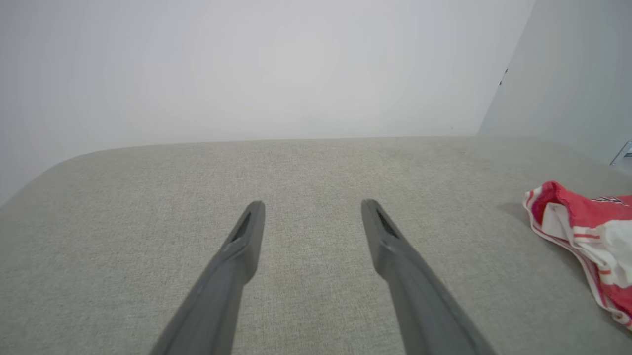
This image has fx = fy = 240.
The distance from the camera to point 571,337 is 18.4 cm.
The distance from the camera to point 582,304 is 20.4 cm.
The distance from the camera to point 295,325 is 17.9 cm.
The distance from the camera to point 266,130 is 61.9 cm.
